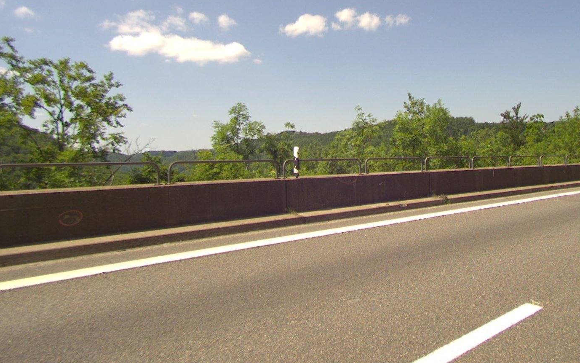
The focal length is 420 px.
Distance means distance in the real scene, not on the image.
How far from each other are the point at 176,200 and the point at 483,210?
278 inches

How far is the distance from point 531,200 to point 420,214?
4.79m

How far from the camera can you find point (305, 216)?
333 inches

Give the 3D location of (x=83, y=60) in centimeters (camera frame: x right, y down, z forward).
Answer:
(-692, -395, 1455)

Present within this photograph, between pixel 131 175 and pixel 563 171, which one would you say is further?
pixel 563 171

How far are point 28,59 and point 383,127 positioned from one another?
15012mm

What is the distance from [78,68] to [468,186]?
512 inches

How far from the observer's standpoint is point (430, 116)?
1950 cm

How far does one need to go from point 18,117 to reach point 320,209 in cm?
915

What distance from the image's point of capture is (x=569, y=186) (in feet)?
51.0

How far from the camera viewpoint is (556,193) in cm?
1320

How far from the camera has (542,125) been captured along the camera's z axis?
41610 mm

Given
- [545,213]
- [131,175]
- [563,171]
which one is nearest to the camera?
[545,213]

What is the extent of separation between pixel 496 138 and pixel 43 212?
41.1 m

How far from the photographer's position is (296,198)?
914 cm

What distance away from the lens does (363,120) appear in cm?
2032

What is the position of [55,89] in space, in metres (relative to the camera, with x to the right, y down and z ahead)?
(-8.17, -3.13, 15.31)

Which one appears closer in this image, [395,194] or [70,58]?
[395,194]

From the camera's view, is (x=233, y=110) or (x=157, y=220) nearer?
(x=157, y=220)

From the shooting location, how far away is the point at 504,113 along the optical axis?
4421 cm

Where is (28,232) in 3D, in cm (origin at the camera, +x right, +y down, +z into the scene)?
(-371, 69, 641)

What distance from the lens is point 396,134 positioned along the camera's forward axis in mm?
20319

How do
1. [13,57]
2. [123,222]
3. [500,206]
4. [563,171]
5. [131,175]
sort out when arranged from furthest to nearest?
[563,171] > [13,57] > [131,175] > [500,206] > [123,222]
